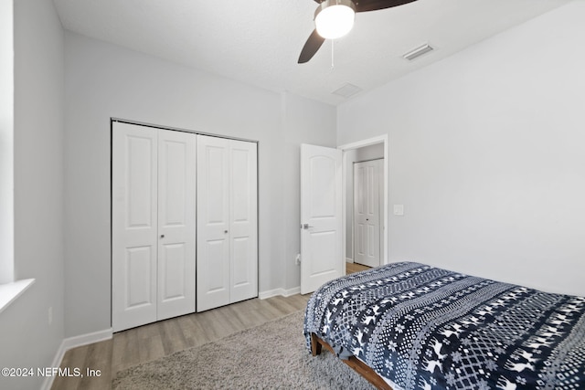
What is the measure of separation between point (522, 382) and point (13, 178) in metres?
2.52

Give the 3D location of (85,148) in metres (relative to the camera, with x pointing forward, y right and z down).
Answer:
(2.22, -1.86, -0.42)

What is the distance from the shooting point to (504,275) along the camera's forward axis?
7.12ft

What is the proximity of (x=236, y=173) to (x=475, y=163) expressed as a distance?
2.57m

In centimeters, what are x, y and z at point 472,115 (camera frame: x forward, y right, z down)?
(238, 174, -77)

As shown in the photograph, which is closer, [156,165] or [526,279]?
[526,279]

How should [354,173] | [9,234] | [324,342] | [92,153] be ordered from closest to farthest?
1. [9,234]
2. [324,342]
3. [92,153]
4. [354,173]

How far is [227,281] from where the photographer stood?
300 cm

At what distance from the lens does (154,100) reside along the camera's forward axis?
8.38 ft

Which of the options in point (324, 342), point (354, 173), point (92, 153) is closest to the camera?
point (324, 342)

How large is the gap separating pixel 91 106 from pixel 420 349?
10.2 feet

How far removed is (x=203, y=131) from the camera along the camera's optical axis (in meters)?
2.83

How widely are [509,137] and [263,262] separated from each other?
2.90 metres

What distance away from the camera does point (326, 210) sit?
3.56 metres

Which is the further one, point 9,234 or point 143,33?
point 143,33

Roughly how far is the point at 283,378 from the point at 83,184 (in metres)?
2.32

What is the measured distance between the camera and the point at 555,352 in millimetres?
1064

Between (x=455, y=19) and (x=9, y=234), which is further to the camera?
(x=455, y=19)

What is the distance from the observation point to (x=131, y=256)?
96.0 inches

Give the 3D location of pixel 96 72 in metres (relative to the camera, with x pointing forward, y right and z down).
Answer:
(2.27, -1.81, -1.13)

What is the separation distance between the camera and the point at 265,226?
3.29 metres

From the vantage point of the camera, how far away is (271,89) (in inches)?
131

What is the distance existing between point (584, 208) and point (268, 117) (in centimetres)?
312
